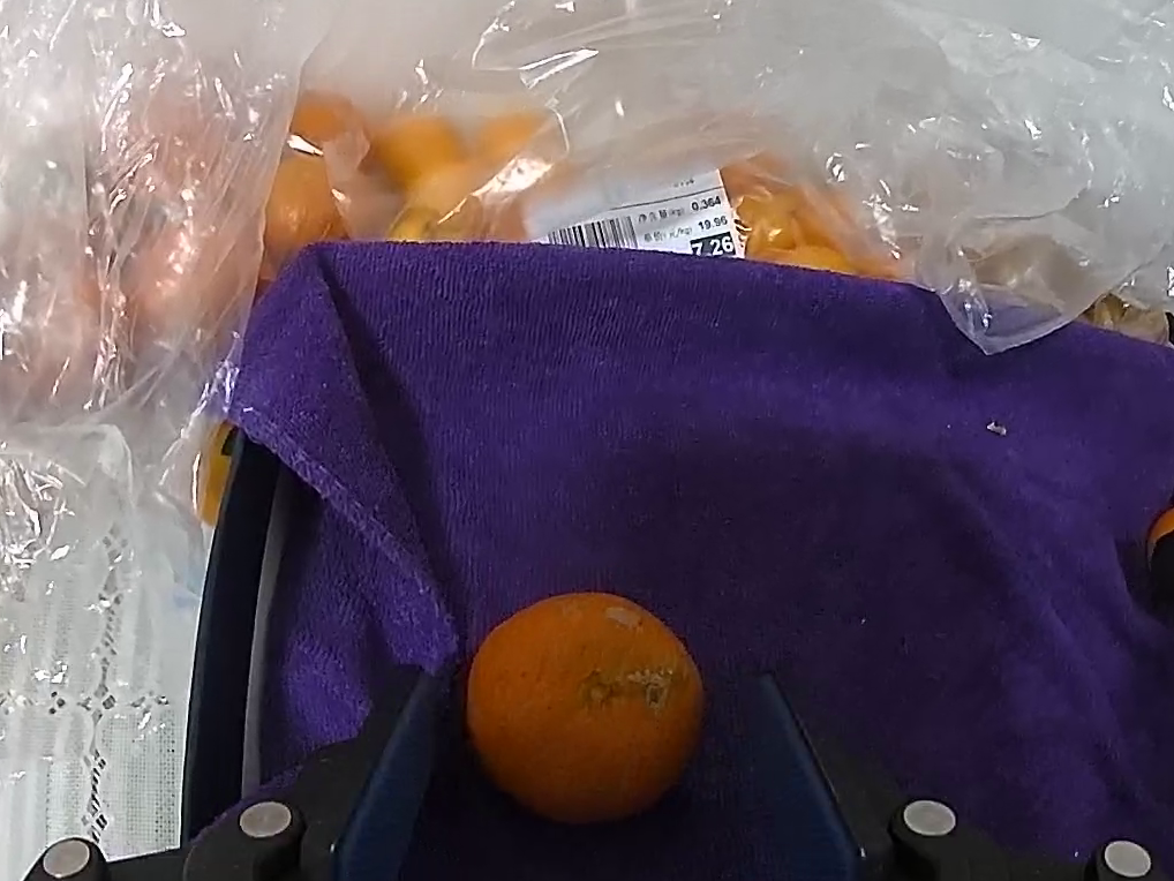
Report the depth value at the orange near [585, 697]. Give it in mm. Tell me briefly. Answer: From where the picture was taken, the orange near [585, 697] is about 106 mm away.
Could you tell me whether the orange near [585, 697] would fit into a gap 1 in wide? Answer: No.
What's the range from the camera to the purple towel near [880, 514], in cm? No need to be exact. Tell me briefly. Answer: The purple towel near [880, 514] has a depth from the camera of 17 cm.
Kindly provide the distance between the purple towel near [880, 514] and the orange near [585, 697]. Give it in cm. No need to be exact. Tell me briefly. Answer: The distance of the purple towel near [880, 514] from the orange near [585, 697] is about 10 cm.
